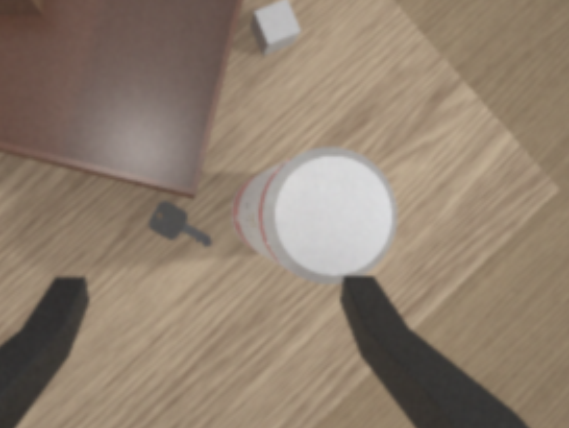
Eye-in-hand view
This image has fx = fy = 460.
The distance between the lens and the can at pixel x=317, y=214 is 179mm.
In camera coordinates, the block at pixel x=274, y=28 has a depth of 288mm.
The key at pixel x=176, y=224 is at a depth of 294mm.
Between point x=567, y=347 and point x=194, y=408, the one closer to the camera is point x=194, y=408.
